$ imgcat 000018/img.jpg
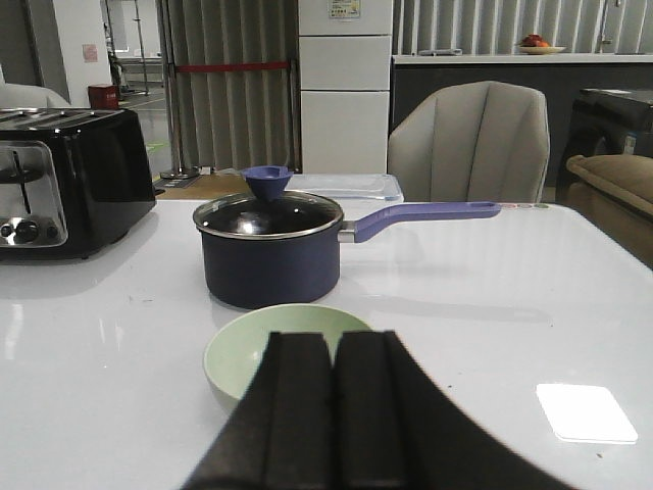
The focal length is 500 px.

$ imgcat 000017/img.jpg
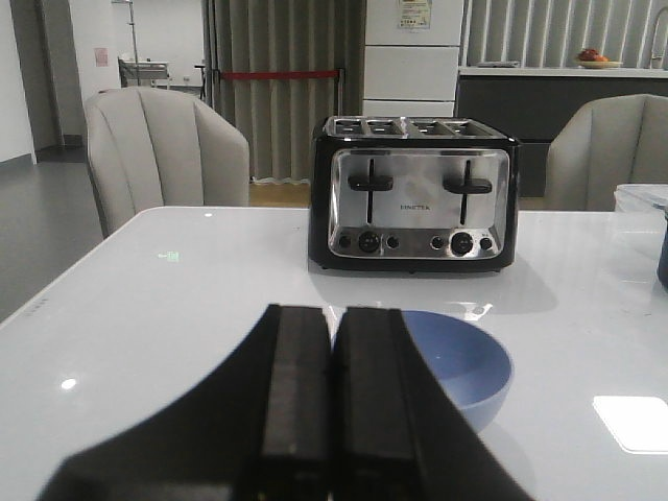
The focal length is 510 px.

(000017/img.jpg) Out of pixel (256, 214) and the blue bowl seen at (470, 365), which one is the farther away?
pixel (256, 214)
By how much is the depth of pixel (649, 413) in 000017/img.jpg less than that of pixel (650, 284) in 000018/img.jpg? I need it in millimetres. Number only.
196
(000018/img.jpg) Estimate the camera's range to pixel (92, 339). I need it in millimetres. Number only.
501
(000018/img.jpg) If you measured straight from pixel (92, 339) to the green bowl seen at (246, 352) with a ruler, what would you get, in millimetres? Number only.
182
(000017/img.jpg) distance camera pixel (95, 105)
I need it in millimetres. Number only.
1380
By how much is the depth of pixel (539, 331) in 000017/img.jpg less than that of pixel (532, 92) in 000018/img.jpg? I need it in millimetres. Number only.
915
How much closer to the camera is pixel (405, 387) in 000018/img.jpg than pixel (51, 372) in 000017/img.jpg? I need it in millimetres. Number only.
359
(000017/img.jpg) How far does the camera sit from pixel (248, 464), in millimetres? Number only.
65
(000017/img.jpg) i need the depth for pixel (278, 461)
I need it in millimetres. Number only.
70
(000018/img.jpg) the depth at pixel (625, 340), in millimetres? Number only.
493
